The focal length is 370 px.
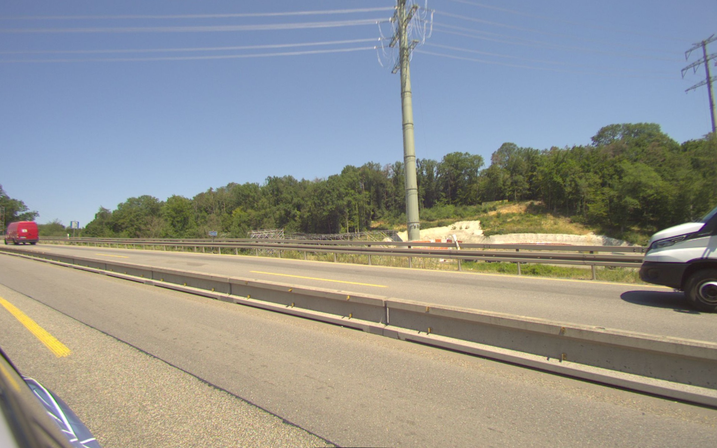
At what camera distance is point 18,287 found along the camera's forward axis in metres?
10.3

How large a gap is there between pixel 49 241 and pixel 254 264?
46.1m

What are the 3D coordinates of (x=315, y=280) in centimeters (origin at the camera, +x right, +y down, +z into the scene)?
(-110, 165, 1098)

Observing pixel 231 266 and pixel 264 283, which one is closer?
pixel 264 283

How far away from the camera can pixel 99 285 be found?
10601mm

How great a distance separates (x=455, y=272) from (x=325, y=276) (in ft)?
13.9

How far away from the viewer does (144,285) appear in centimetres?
1046

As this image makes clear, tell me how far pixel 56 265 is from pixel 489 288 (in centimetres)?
1872

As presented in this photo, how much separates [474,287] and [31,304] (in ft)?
32.3

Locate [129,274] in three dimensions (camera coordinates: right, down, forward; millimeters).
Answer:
(-6887, 1542, 11479)

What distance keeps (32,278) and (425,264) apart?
14.1 meters

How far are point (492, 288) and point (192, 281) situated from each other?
7.11 metres

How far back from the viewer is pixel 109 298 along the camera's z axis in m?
8.40

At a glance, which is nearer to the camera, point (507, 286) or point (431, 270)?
point (507, 286)

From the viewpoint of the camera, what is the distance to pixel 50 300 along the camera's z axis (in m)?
8.24

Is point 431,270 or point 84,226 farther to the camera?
point 84,226

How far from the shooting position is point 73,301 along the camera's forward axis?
8.08 m

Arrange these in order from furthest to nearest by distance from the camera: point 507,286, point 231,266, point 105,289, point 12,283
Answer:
1. point 231,266
2. point 12,283
3. point 105,289
4. point 507,286

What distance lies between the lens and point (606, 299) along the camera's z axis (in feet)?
24.2

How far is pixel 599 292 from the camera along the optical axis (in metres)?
8.13

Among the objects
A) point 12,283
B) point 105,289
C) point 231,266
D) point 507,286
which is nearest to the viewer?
point 507,286

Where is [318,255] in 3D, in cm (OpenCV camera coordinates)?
(-189, 176, 2045)

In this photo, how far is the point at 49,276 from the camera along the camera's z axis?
42.0 ft
